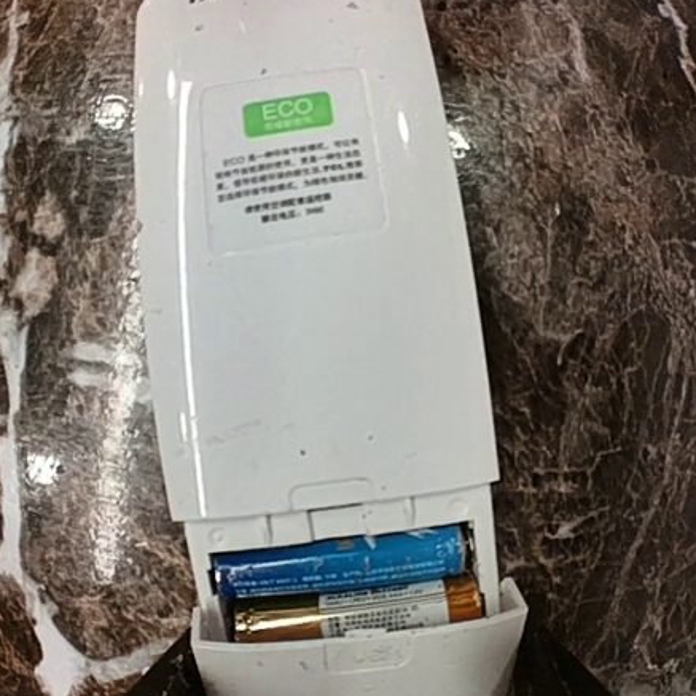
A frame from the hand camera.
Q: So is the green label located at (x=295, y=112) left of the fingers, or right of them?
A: left
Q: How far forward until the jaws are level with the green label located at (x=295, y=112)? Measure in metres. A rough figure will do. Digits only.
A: 0.03
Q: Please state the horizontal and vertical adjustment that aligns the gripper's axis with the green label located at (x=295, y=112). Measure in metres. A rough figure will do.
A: left: 0.01 / up: 0.09
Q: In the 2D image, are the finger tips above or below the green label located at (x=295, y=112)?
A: below
